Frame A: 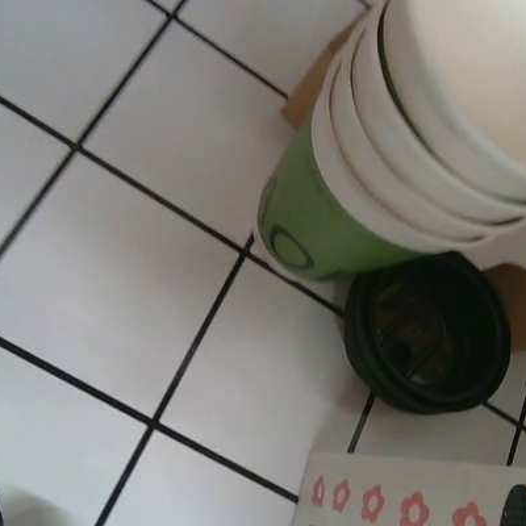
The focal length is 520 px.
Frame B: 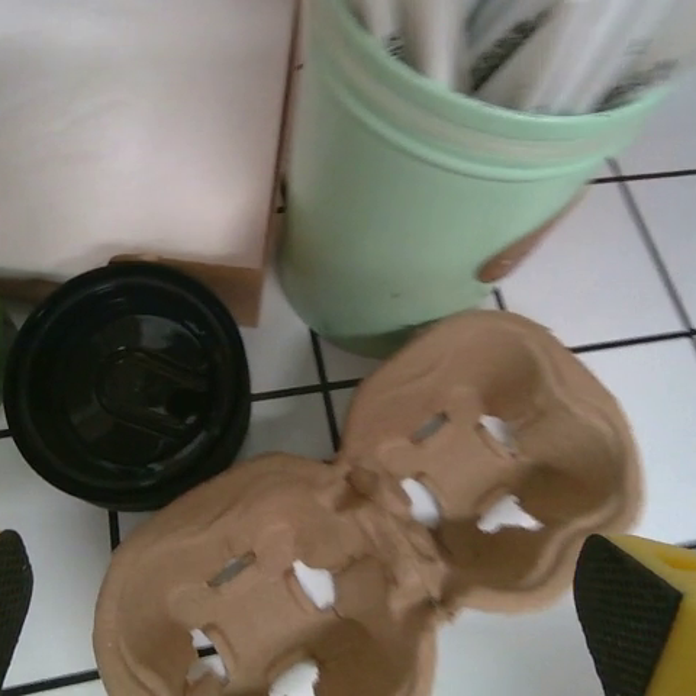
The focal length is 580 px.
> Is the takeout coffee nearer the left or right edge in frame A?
Right.
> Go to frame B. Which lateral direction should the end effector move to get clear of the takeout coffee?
Right.
